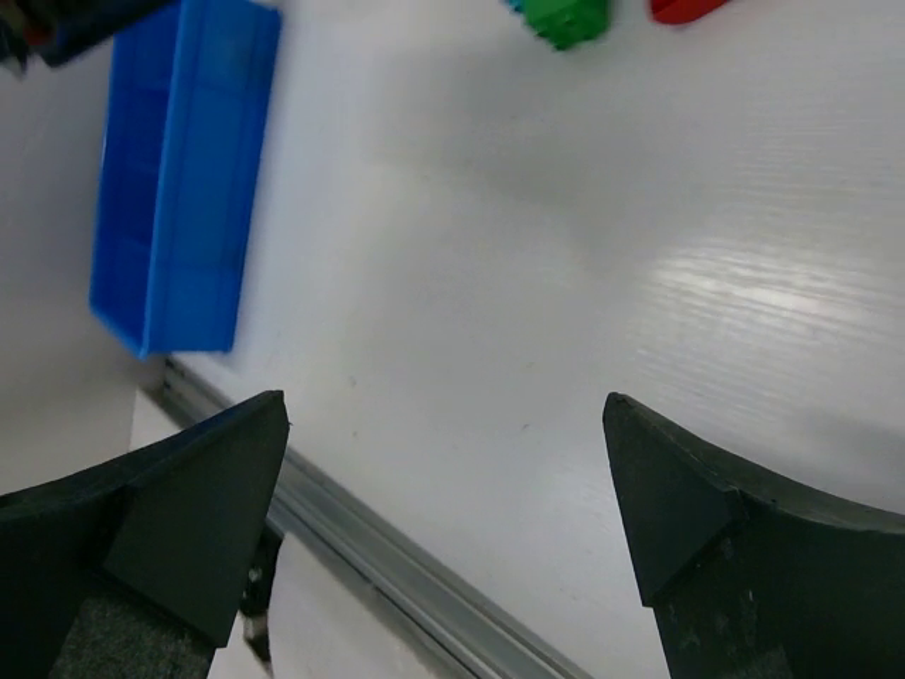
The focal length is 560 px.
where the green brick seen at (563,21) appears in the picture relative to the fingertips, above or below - above
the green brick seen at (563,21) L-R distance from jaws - 5 centimeters to the right
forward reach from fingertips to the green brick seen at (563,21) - 21 centimeters
